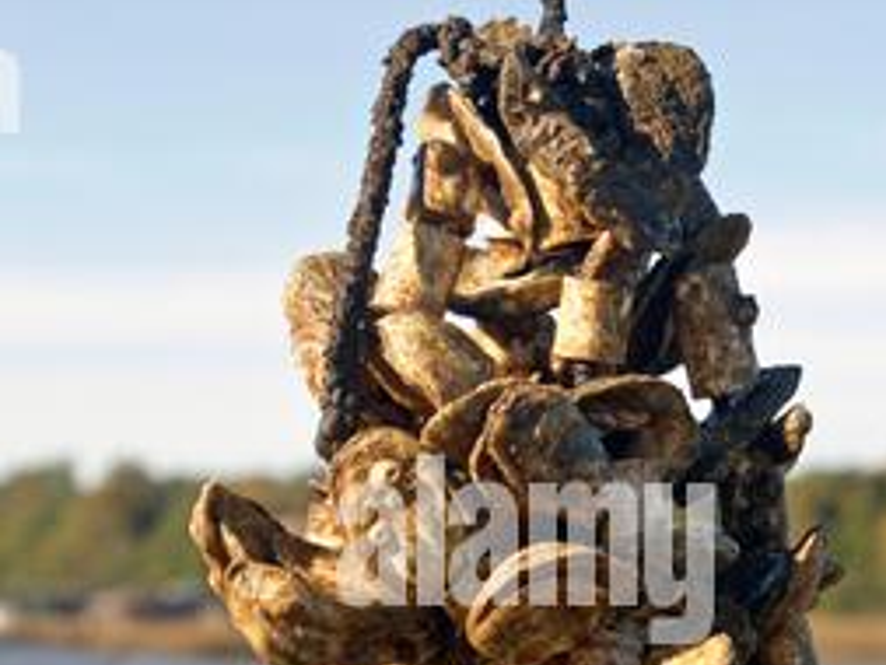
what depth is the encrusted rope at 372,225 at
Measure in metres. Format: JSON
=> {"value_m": 1.2}
